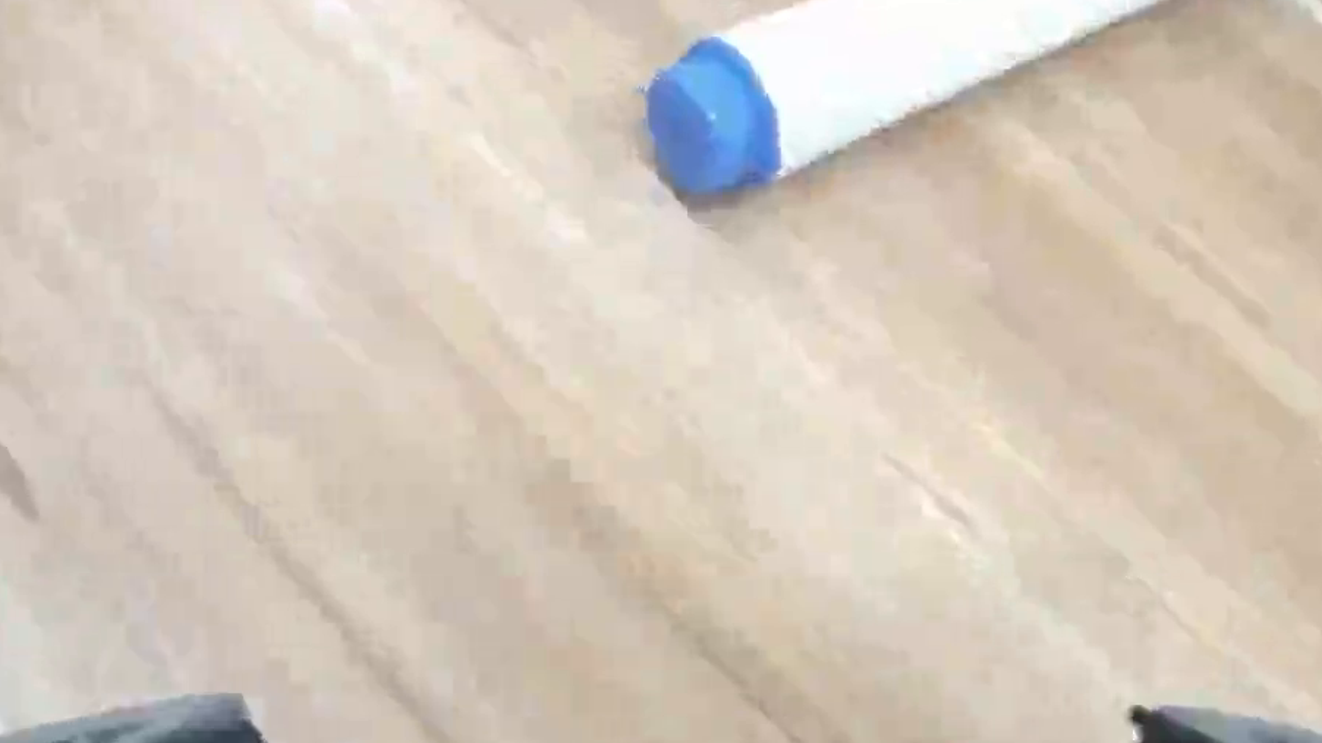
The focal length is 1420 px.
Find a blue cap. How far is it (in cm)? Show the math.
Location: (704, 107)
Opposite edges: (692, 45), (729, 191)
Size in the image = √((729 - 692)² + (191 - 45)²) = 151 px
Physical size ≈ 1.7 cm
Depth = focal length · physical size / size in the image = 1420 · 1.7 / 151 = 16.0 cm
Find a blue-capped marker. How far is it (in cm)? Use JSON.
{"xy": [861, 56], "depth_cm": 16.4}
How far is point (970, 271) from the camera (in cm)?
16.8
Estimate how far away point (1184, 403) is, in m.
0.163
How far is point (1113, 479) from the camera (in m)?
0.155
